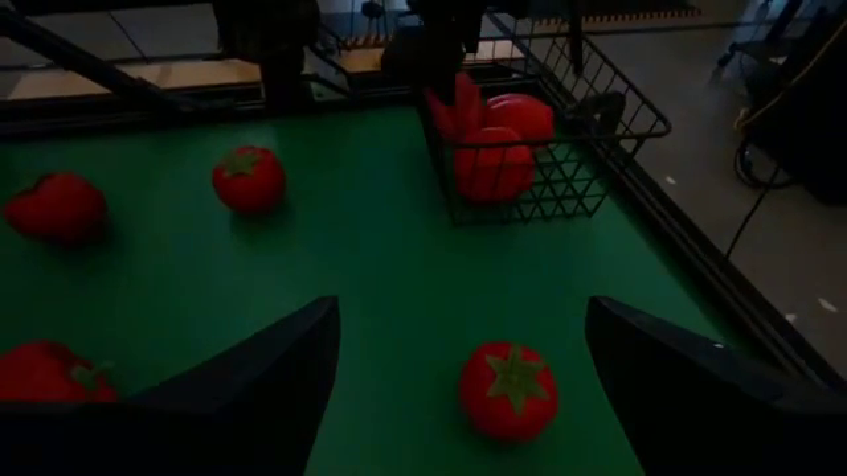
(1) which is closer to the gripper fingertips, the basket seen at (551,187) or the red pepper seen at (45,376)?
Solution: red pepper
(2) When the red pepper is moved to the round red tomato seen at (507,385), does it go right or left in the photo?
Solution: right
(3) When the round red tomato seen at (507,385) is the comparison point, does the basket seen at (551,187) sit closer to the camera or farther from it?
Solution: farther
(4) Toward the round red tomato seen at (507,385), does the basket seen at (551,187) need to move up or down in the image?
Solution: down
